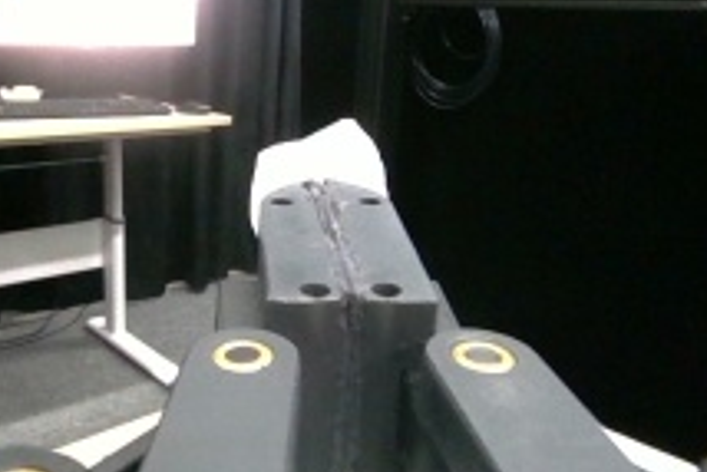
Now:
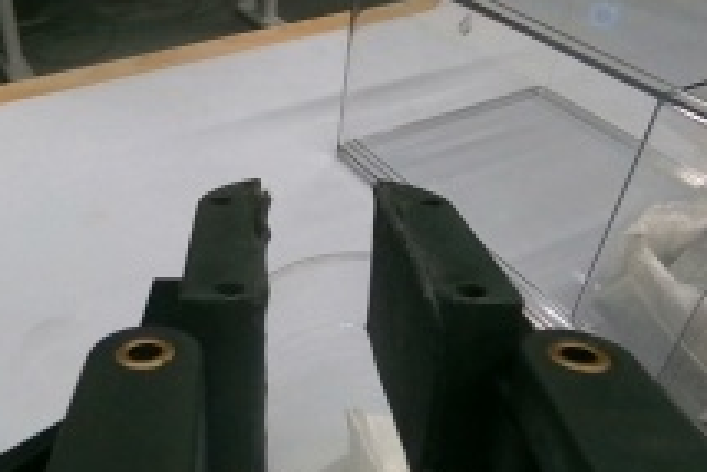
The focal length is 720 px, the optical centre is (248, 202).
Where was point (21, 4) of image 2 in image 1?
out of view
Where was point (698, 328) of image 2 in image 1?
out of view
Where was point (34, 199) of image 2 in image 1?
out of view
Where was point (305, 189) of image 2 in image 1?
out of view
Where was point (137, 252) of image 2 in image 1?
out of view
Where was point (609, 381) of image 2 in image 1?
on the gripper
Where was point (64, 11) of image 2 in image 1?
out of view
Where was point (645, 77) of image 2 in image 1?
out of view
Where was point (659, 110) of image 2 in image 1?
out of view
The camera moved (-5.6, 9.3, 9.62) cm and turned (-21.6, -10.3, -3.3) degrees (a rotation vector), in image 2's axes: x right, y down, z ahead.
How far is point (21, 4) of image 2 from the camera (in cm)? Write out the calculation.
Same point in image 1: out of view, so can't triangulate
Depth: about 206.7 cm
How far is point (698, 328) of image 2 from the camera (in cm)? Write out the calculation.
Same point in image 1: out of view, so can't triangulate
Depth: about 22.6 cm
